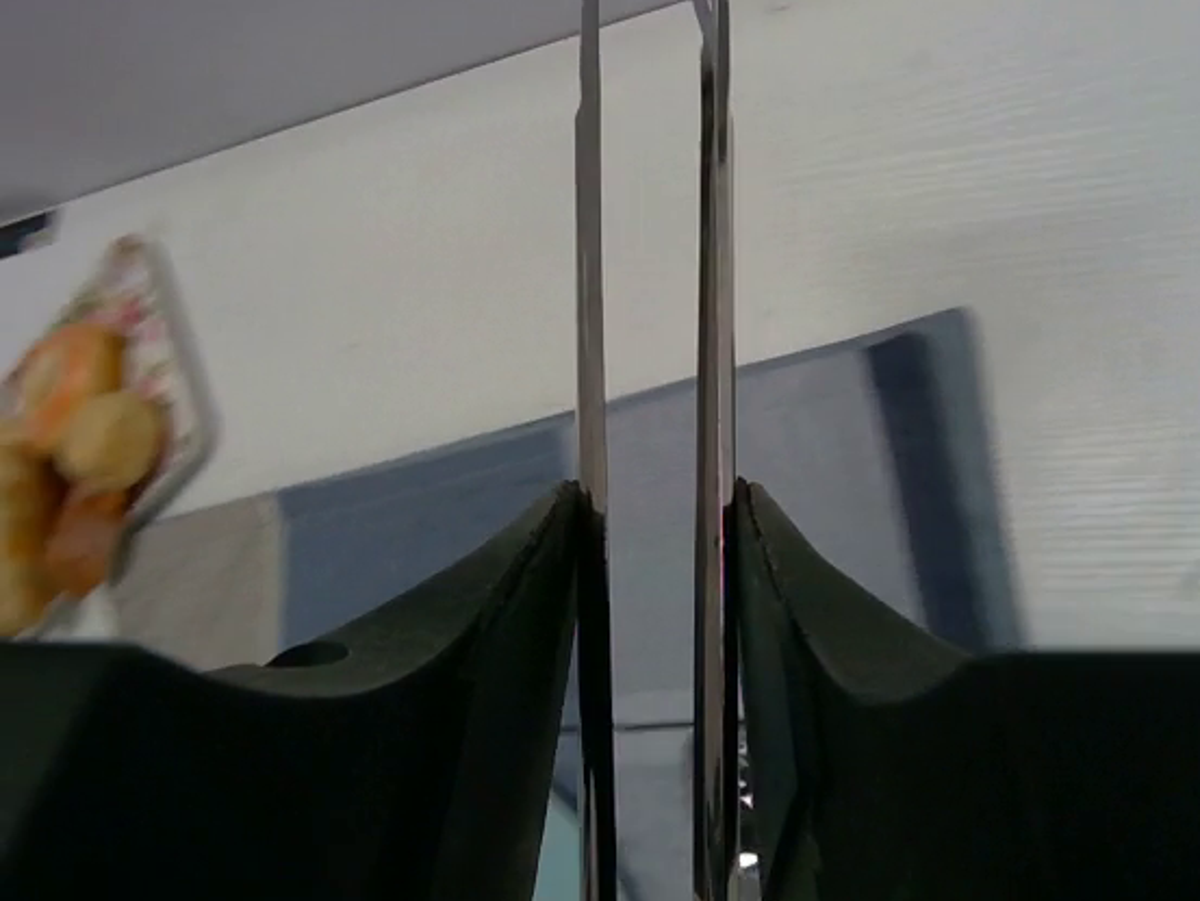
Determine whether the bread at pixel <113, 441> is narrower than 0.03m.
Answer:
no
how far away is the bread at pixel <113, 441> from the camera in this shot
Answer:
The depth is 53.8cm.
